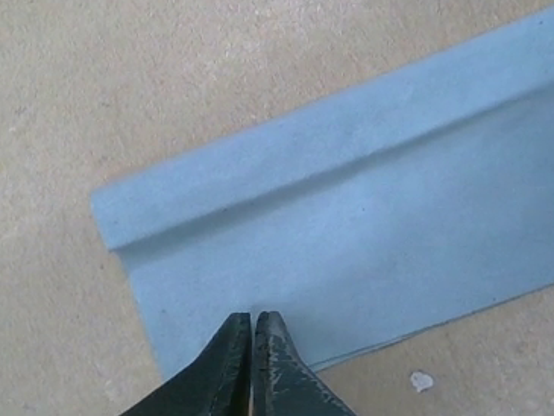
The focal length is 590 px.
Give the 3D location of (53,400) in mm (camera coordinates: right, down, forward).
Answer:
(-60, 52, 157)

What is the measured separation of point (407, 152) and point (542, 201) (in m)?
0.037

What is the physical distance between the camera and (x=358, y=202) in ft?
0.511

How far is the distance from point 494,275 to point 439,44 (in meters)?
0.064

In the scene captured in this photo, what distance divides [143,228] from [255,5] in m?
0.069

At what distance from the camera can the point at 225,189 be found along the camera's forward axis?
15.8cm

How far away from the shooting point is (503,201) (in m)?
0.153

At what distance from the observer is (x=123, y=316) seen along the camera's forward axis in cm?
15.9

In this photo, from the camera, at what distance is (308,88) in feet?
0.531

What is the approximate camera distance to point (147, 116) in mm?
165

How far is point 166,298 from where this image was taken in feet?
0.515

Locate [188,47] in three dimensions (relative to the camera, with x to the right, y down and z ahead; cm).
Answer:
(-2.4, -4.4, 16.6)

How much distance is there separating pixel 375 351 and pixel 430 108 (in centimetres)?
6.6

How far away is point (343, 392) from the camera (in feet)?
0.498

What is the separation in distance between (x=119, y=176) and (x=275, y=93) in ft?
0.159

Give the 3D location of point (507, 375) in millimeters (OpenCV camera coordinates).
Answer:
(59, 43, 149)

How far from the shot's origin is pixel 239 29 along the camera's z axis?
0.165 m

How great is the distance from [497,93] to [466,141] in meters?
0.015
